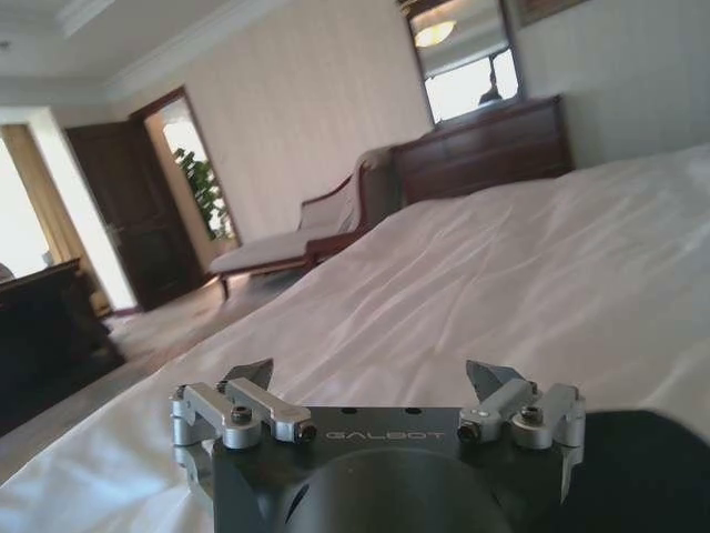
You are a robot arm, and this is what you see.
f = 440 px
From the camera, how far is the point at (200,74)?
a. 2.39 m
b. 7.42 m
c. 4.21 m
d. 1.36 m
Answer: c
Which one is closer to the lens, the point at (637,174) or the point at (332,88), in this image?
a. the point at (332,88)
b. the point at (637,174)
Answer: b
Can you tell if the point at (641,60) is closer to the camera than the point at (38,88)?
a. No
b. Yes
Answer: b
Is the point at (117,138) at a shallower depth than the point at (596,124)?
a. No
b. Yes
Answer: a
